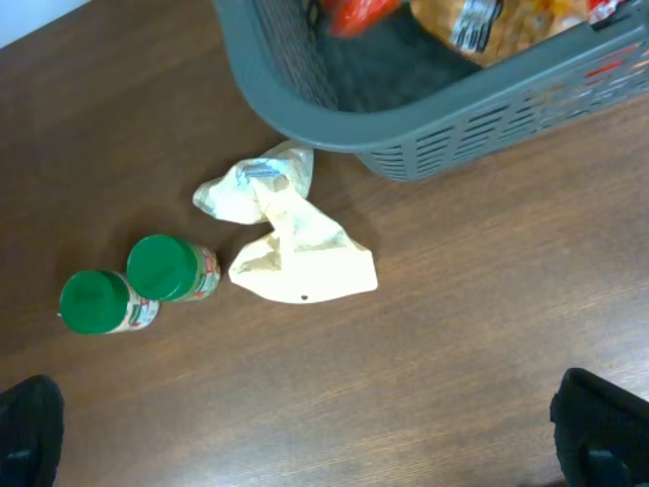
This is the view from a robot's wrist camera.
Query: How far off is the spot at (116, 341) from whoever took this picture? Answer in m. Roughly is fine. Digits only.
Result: 0.53
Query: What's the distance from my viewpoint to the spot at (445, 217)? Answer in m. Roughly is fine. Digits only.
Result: 0.46
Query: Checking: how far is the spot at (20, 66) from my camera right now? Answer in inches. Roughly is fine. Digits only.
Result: 24
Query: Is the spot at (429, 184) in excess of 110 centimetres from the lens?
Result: No.
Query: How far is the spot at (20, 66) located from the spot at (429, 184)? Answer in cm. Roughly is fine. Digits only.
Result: 59
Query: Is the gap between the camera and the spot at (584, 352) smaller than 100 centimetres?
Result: Yes.
